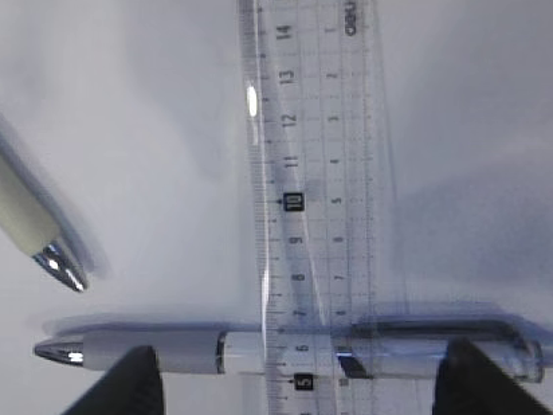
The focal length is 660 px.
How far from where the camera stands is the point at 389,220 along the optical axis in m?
0.167

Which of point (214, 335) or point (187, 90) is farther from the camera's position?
point (214, 335)

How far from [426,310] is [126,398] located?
0.328 feet

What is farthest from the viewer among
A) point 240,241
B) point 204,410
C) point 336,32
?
point 204,410

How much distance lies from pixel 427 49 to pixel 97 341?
0.119m

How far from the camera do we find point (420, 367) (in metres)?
0.172

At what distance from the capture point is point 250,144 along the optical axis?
0.165m

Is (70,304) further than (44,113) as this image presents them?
Yes

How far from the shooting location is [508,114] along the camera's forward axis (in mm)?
153

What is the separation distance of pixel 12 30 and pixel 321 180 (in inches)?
3.28

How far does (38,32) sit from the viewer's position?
0.536 feet

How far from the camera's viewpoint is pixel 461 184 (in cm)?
16.0

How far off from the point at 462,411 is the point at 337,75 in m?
0.085

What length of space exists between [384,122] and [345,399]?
0.252ft

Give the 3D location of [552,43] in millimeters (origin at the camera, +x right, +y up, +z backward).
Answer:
(61, 36, -146)

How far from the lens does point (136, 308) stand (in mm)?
189

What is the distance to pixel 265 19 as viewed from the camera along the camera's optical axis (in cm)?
15.3

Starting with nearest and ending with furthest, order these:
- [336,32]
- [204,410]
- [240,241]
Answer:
[336,32], [240,241], [204,410]

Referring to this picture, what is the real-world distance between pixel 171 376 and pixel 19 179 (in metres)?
0.071

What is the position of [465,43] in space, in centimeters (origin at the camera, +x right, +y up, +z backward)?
(4.2, 3.7, -14.8)

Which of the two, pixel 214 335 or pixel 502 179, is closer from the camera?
pixel 502 179

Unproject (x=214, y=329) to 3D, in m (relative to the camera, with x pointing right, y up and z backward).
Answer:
(-0.018, -0.035, -0.186)

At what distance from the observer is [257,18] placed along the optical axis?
0.153 metres
